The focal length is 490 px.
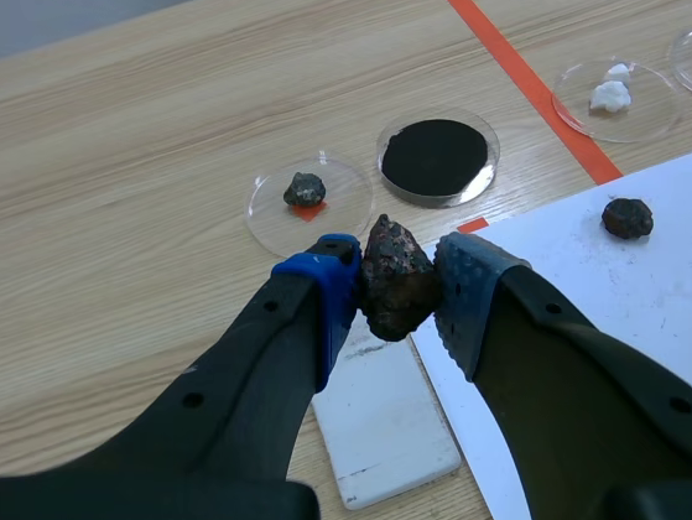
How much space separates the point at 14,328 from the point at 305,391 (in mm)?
303

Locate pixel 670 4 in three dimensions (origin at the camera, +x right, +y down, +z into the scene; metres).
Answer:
(0.283, -0.224, 0.416)

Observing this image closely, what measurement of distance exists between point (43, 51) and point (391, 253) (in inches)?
21.43

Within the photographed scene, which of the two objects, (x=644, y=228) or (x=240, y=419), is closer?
(x=240, y=419)

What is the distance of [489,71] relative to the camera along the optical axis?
0.402 meters

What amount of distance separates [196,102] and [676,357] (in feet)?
1.331

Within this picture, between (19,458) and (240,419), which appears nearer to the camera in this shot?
(240,419)

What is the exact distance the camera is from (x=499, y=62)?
406mm

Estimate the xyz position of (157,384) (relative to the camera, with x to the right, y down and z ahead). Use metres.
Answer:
(-0.113, 0.075, 0.293)

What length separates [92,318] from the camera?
1.067 feet

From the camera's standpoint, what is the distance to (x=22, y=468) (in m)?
0.278

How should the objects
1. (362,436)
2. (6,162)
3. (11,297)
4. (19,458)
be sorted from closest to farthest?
(362,436), (19,458), (11,297), (6,162)

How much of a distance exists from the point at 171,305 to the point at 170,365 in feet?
0.141

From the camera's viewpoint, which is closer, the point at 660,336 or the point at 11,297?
the point at 660,336

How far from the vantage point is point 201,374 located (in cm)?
8.4

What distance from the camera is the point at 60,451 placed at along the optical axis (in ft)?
0.918

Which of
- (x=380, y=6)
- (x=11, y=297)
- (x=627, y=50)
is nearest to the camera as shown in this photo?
(x=11, y=297)

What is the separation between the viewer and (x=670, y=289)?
281mm

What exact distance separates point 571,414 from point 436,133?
30.8 centimetres

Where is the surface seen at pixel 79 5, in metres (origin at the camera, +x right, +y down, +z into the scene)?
(-0.456, -0.436, 0.837)

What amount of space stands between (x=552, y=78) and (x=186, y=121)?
1.006ft

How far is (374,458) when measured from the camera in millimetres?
245

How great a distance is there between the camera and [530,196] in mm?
330
